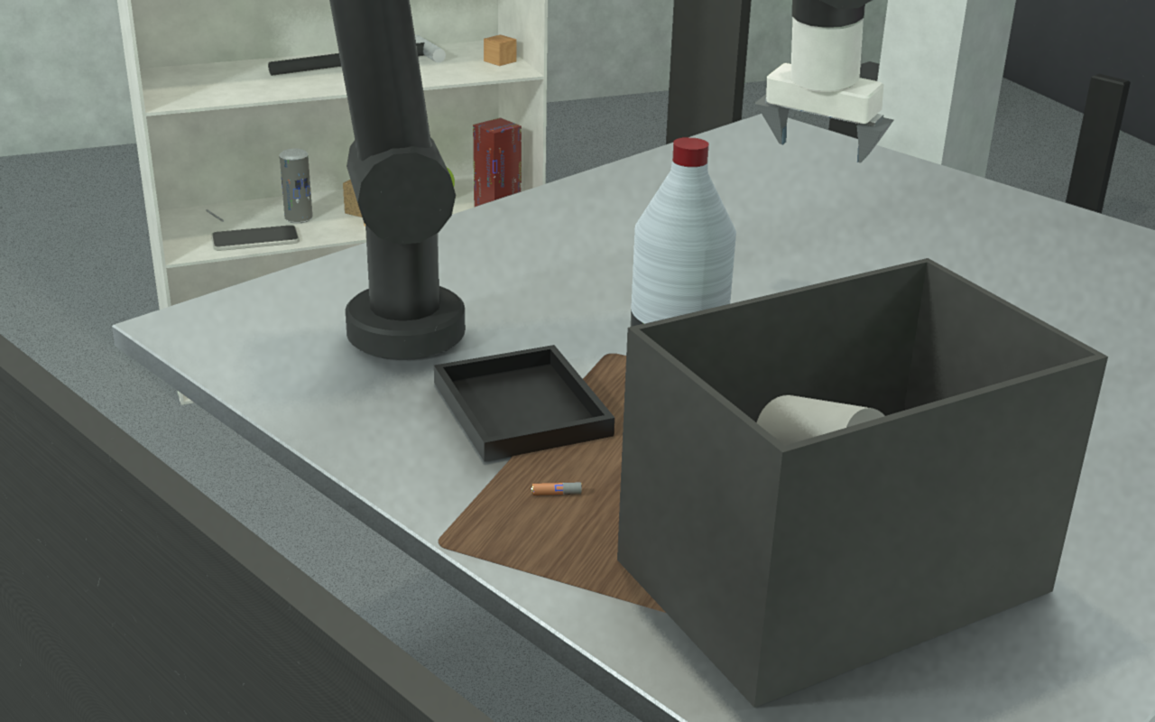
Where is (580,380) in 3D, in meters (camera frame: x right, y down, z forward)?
(0.003, 0.020, 1.378)

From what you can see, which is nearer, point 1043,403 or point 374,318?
point 1043,403

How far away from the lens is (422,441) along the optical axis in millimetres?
1310

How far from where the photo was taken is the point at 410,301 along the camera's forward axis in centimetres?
144.9

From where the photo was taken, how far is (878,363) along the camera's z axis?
119.3 centimetres

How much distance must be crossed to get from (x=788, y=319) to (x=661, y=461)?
0.17 metres

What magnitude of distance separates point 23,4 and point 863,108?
2801 millimetres

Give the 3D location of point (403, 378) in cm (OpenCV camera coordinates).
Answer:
(-18.1, 1.8, 141.8)

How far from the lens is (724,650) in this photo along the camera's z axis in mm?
1019

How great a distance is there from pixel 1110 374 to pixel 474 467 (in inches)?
27.47

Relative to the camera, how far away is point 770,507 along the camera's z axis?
0.92 metres

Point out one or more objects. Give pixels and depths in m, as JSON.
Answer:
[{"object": "tray", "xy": [522, 402], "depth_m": 1.372}]

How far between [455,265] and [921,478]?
823 millimetres

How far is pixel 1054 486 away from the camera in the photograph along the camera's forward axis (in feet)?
3.48

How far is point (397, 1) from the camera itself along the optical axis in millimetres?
1305

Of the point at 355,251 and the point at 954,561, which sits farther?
the point at 355,251

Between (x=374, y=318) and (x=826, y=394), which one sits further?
(x=374, y=318)

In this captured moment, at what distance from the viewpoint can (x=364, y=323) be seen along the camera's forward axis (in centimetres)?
145.0
